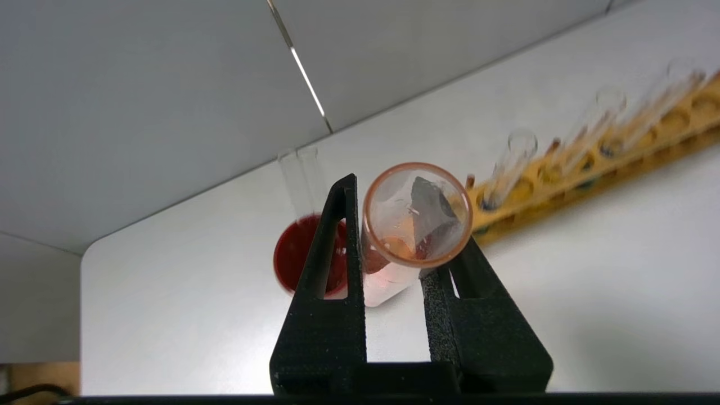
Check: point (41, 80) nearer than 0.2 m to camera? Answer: no
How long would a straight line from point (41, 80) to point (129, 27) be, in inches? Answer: 3.6 in
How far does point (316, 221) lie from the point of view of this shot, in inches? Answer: 14.1 in
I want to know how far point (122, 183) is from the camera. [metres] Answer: 0.442 m
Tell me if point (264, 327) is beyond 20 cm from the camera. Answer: yes
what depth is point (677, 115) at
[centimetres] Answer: 32.2 cm
